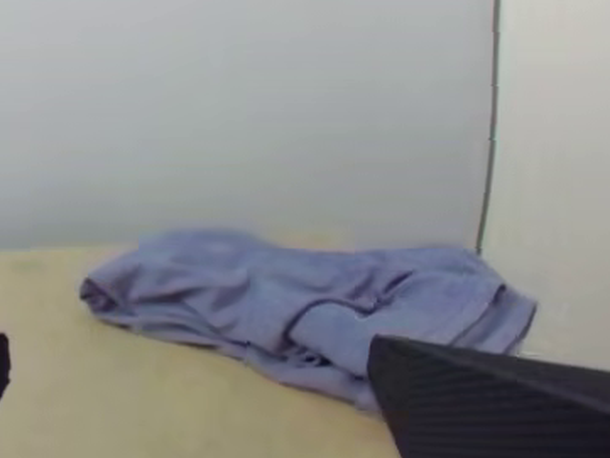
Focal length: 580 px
Can you tell how far point column 29, row 95 is from the camera?
a) 0.517 metres b) 0.828 metres
a)
Tell me if point column 419, row 360 is beyond 0.065 metres from the camera.
a) Yes b) No
a)
What's the camera's distance to point column 593, row 176?
a) 2.507 metres b) 1.046 metres c) 0.676 metres d) 1.620 metres
c)
Depth estimate for point column 318, row 139, please.
a) 0.665 metres b) 0.449 metres
a)
How far is point column 29, row 95 located from point column 593, row 176?
a) 0.231 metres b) 0.665 metres c) 0.136 metres d) 0.392 metres
b)
